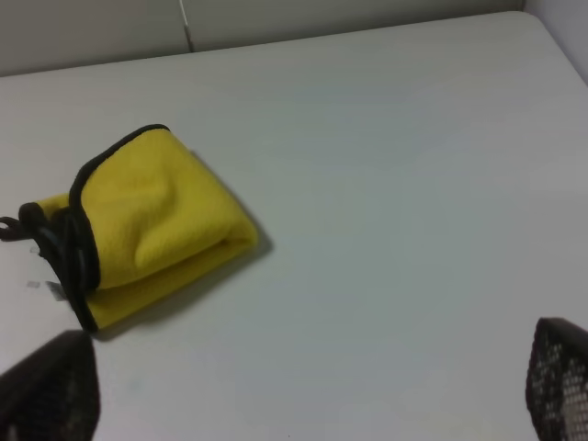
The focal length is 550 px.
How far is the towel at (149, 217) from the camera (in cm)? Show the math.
True span ≈ 14.6 cm
Edges: (57, 277), (215, 175)
Span in the image = √((215 - 57)² + (277 - 175)²) = 188 px
Distance from the camera = focal length · true span / span in the image = 550 · 14.6 / 188 = 42.7 cm
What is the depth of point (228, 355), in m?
0.395
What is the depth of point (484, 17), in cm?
63.2
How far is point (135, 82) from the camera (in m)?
0.612
